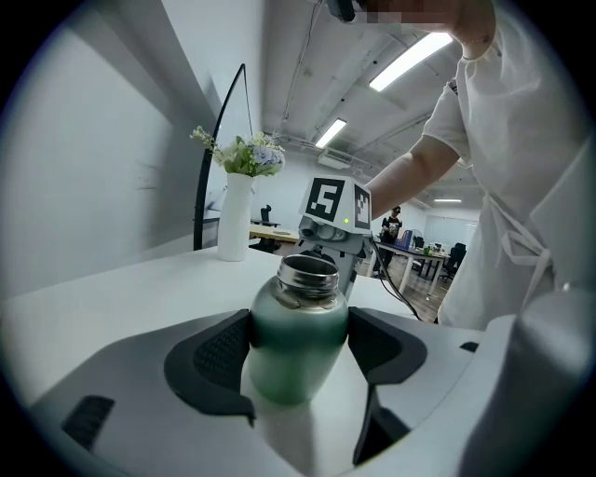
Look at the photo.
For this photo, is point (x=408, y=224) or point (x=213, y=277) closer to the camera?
Point (x=213, y=277).
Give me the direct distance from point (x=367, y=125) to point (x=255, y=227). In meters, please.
About 3.43m.
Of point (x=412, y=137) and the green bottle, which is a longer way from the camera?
Point (x=412, y=137).
